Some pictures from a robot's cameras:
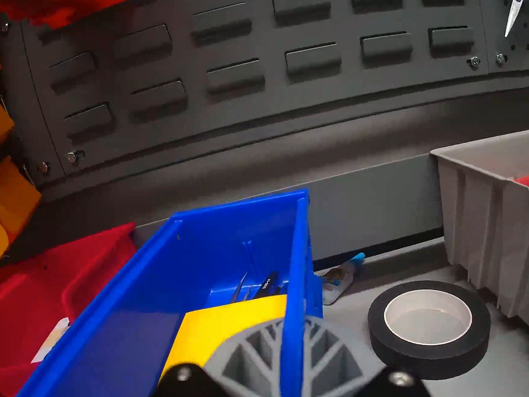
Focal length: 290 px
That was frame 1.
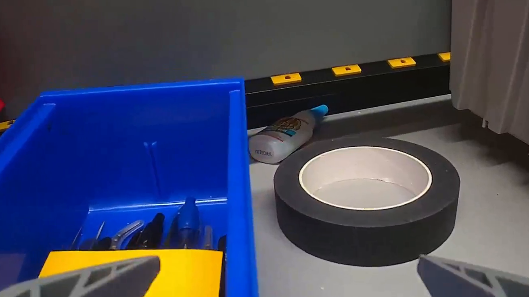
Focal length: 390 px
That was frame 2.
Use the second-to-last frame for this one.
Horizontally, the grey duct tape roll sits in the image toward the right.
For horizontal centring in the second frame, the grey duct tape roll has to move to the left.
